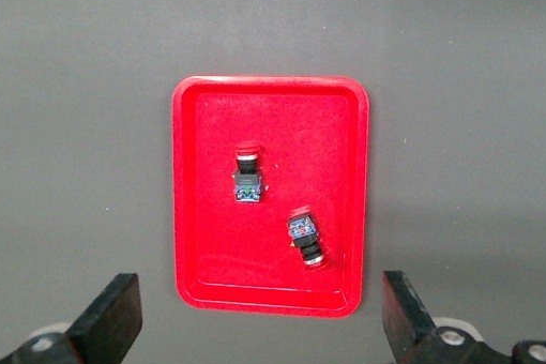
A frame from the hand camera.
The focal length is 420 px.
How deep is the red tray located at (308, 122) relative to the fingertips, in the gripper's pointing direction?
0.419 meters
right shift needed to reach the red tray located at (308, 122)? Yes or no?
Yes
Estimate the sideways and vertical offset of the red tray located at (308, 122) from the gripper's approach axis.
Right 0.037 meters and up 0.054 meters
